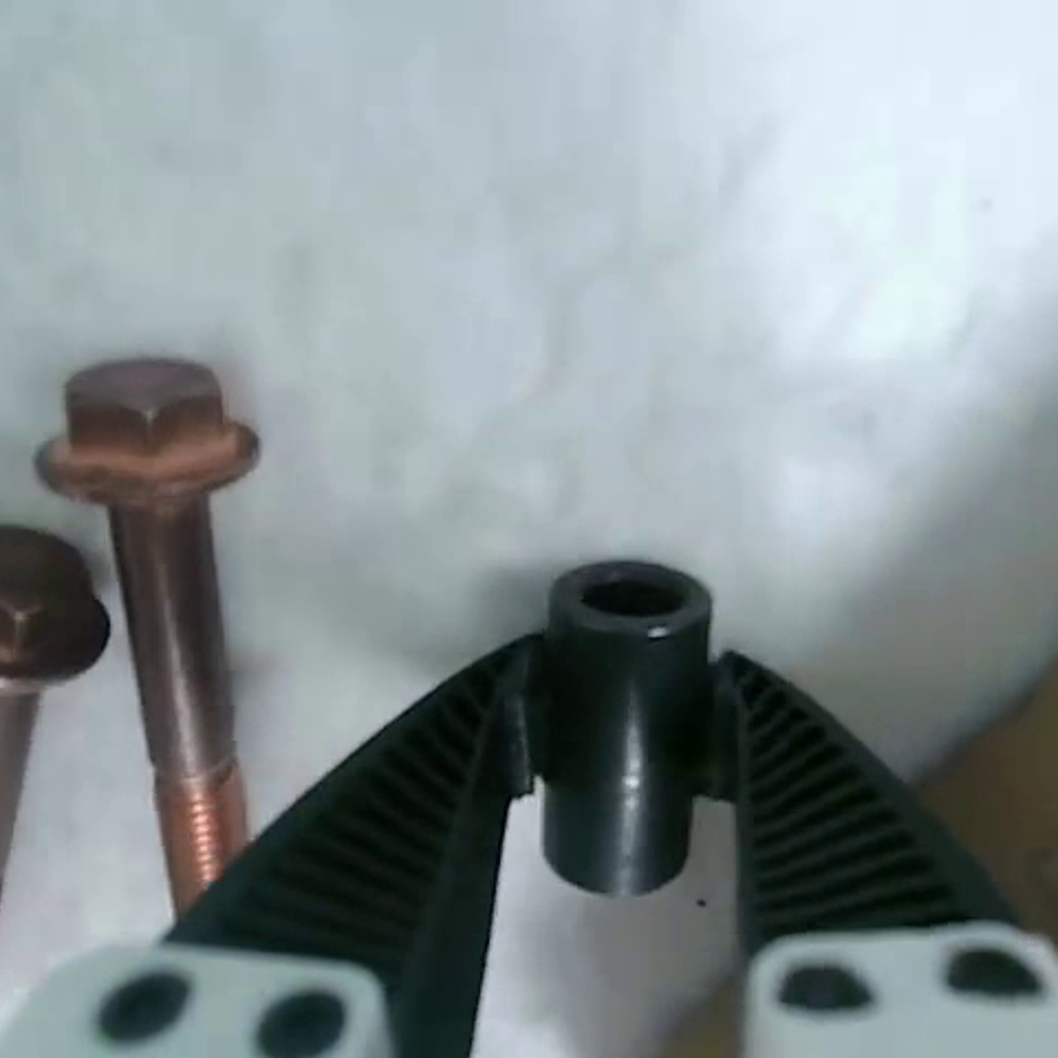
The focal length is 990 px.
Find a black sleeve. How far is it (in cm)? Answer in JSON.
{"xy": [624, 730], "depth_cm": 11.8}
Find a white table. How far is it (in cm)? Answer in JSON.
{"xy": [679, 265], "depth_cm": 10.2}
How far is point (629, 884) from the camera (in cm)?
12.7
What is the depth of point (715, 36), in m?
0.095
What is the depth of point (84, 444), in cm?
9.9
